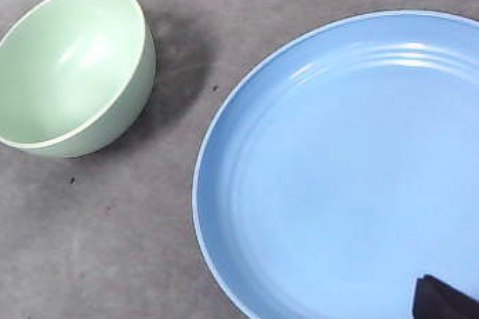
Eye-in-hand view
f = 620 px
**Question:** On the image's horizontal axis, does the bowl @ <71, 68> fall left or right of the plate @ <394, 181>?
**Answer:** left

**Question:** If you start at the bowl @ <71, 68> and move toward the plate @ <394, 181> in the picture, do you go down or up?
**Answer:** down

